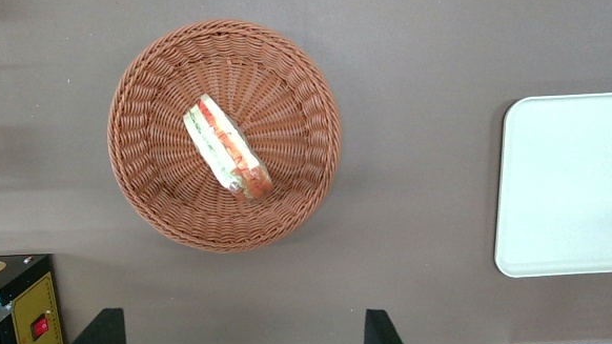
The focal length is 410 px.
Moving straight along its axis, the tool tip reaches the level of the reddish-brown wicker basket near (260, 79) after 409mm.
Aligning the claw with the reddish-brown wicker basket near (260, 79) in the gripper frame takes 10mm to the left and 128mm up.
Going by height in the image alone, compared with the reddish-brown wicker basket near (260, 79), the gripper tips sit lower.
